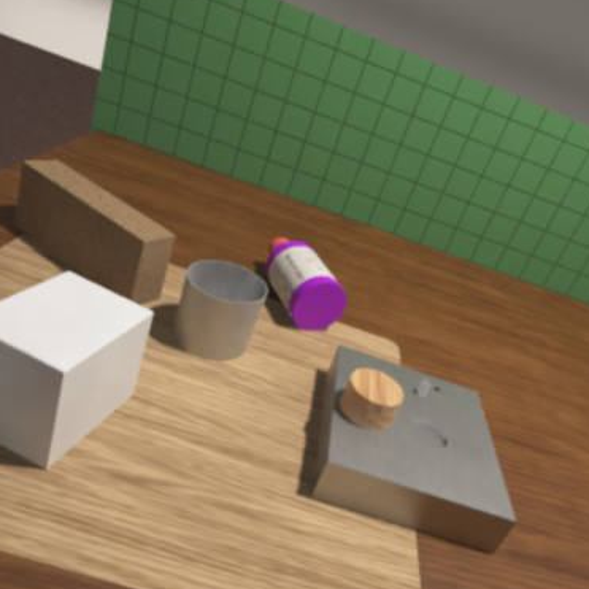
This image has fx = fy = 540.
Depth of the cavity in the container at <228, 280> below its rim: 2.5 inches
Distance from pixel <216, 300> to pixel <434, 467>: 9.1 inches
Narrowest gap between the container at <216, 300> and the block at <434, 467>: 3.3 inches
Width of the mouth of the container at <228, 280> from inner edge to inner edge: 2.9 inches
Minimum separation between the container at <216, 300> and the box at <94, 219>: 1.5 inches
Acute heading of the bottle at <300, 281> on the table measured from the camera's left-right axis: 68°
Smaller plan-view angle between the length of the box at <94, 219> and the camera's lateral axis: 35°
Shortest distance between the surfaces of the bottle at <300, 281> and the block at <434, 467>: 2.9 inches
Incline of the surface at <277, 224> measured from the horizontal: 0°
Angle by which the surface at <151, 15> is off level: 90°
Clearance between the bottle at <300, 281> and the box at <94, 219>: 5.1 inches
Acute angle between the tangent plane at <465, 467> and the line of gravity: 90°
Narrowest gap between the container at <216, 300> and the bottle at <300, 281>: 2.2 inches
